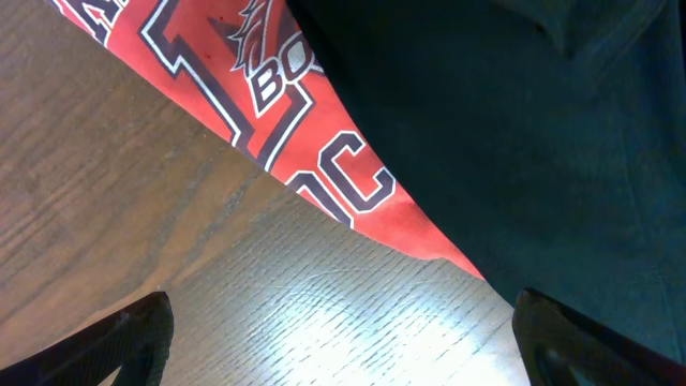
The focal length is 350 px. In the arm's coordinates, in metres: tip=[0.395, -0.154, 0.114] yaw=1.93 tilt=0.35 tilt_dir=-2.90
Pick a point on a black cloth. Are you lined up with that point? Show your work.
Black cloth: at (515, 128)
Spot straight below the gripper: (331, 231)
Error right in the image ≈ 0.106 m
Error up in the image ≈ 0.063 m
Image right, in the arm's axes = (cos(yaw), sin(yaw)) = (cos(1.93), sin(1.93)) = (-0.352, 0.936)
Image up, in the arm's axes = (-sin(yaw), cos(yaw)) = (-0.936, -0.352)
Move = error right * image right + error up * image up = 0.106 * (-0.352, 0.936) + 0.063 * (-0.936, -0.352) = (-0.096, 0.077) m
Goal = tip + move = (0.395, -0.154) + (-0.096, 0.077) = (0.299, -0.077) m
Length of the move = sqrt((-0.096)^2 + 0.077^2) = 0.123 m
Lined up (within 0.02 m)? 0.123 >= 0.02, so no
